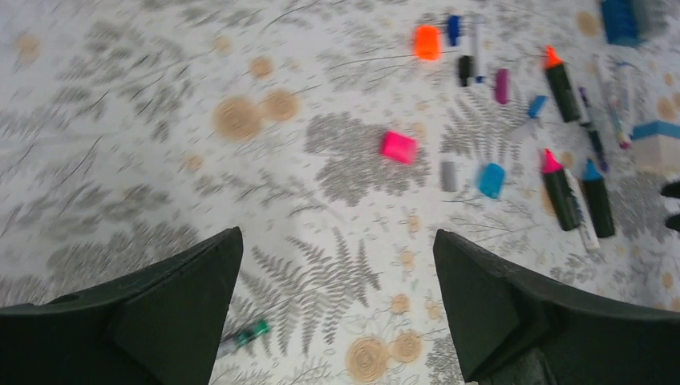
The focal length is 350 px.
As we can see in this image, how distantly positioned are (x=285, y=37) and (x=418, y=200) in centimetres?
20.2

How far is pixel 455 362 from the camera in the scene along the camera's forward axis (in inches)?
13.06

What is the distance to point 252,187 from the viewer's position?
0.292 metres

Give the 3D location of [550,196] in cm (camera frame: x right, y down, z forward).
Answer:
(24.5, 0.0, 40.2)

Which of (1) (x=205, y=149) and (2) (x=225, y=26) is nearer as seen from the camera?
(1) (x=205, y=149)

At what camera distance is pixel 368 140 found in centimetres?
33.5

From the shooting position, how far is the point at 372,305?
0.312 meters

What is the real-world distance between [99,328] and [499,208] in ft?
1.252

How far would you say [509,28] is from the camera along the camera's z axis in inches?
16.67

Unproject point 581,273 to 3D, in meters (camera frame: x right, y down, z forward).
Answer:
(0.284, 0.091, 0.403)

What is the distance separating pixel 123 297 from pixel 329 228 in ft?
0.778

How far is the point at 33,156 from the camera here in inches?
9.63

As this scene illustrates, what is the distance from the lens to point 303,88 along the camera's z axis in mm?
321

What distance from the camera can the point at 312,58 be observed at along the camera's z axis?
0.329 m

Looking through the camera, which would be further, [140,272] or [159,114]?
[159,114]

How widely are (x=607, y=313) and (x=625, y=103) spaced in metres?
0.557

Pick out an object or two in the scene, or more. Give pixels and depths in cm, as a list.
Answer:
- orange-tipped black highlighter (562, 82): 42.0 cm
- stubby orange plastic cap (427, 42): 36.6 cm
- small grey cap (449, 175): 35.5 cm
- stubby pink plastic cap (398, 147): 33.0 cm
- slim lilac cap (502, 85): 39.5 cm

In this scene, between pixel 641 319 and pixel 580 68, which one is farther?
pixel 580 68
